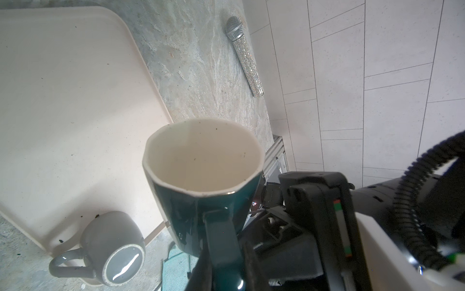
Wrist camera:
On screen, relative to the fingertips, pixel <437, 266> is lower.
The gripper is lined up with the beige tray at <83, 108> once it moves 22.5 cm to the left and 3.1 cm up.
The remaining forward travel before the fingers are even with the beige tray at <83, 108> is 19.6 cm.
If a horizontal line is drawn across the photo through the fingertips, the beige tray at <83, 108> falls above it.
